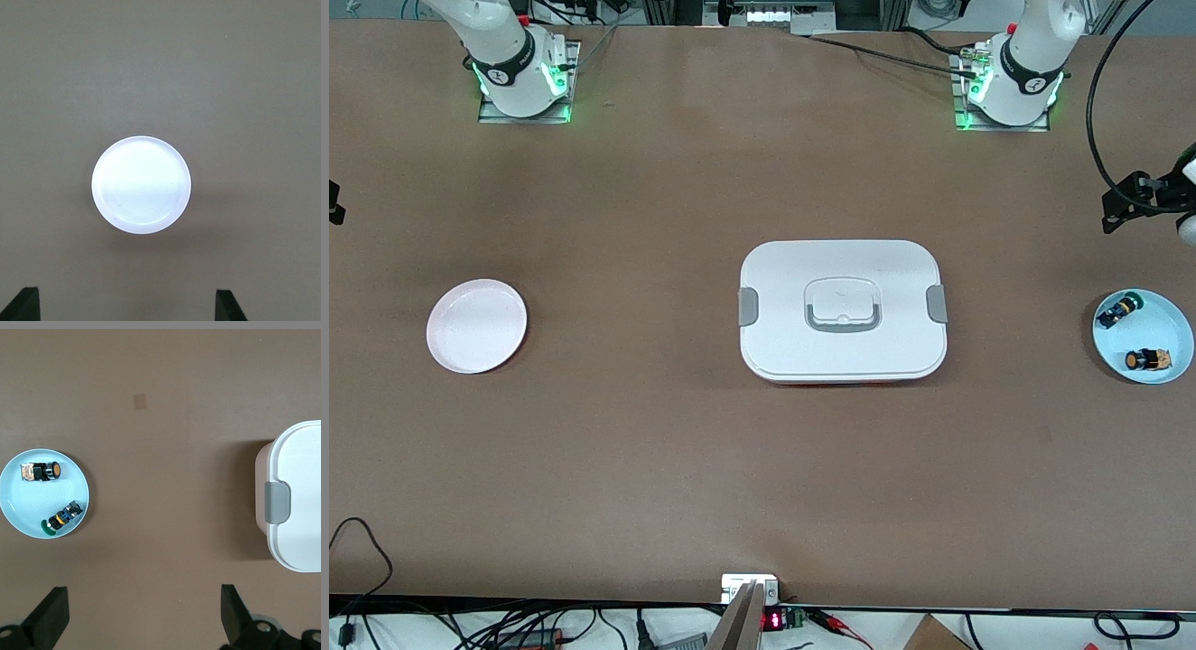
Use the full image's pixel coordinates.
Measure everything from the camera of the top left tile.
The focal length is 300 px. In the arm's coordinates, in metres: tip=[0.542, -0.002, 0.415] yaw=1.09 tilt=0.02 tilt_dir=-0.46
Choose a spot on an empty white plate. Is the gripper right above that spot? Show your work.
Empty white plate: at (140, 186)
Where the gripper would land: (142, 190)
Offset right in the picture ≈ -0.003 m
Offset up in the picture ≈ 0.008 m
Picture right, in the arm's axes = (cos(yaw), sin(yaw)) = (cos(1.09), sin(1.09)) = (0.462, 0.887)
Picture up, in the arm's axes = (-sin(yaw), cos(yaw)) = (-0.887, 0.462)
Move = offset right × picture right + offset up × picture up = -0.003 × (0.462, 0.887) + 0.008 × (-0.887, 0.462) = (-0.008, 0.001) m
Target = tip + move = (0.542, -0.002) + (-0.008, 0.001) = (0.534, -0.001) m
Distance to move = √((-0.008)² + 0.001²) = 0.008 m
Lined up (within 0.02 m)? 0.008 < 0.02, so yes
